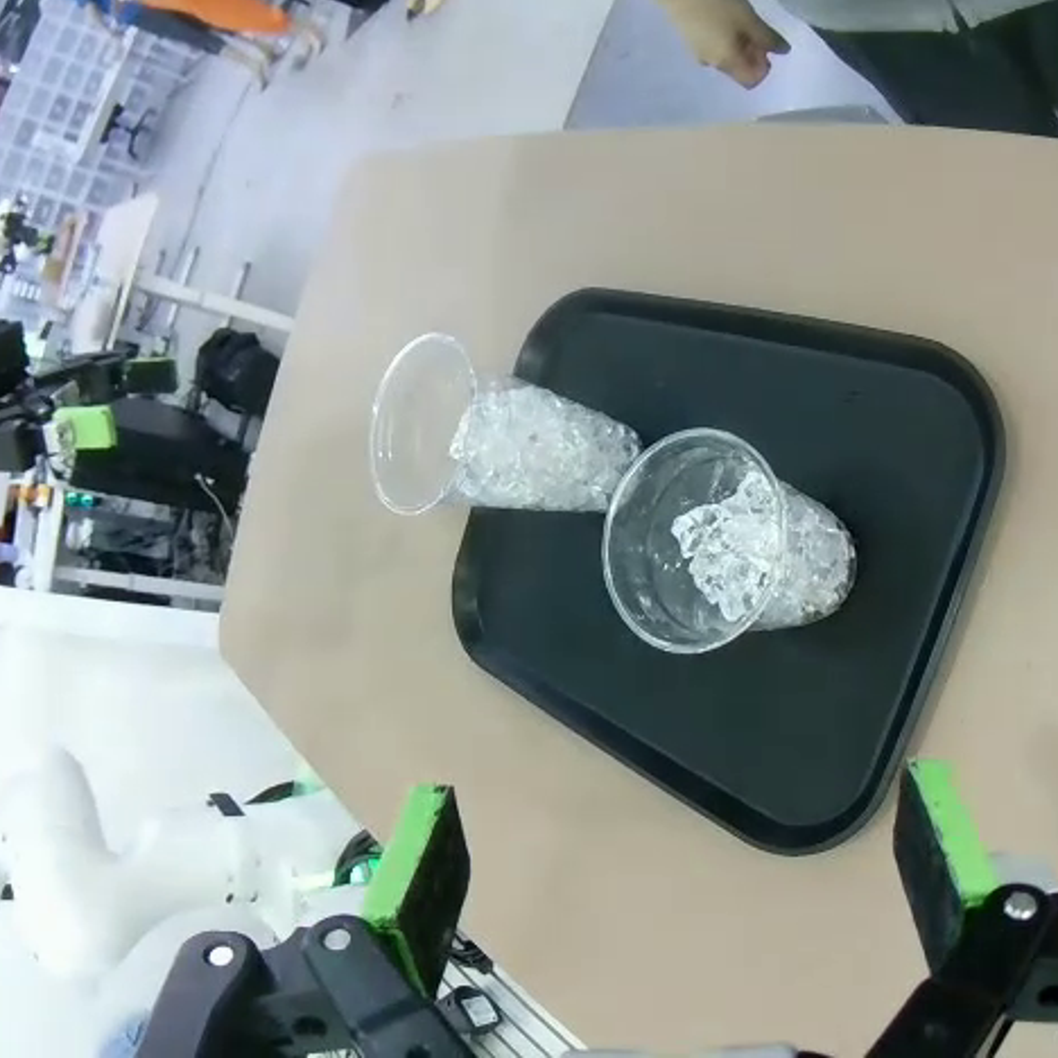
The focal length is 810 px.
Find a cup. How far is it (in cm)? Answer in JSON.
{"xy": [484, 446], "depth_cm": 37.9}
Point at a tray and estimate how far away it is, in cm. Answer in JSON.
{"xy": [776, 731], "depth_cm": 40.6}
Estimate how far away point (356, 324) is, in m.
0.74
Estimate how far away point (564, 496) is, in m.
0.44
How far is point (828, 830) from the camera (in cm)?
37.0
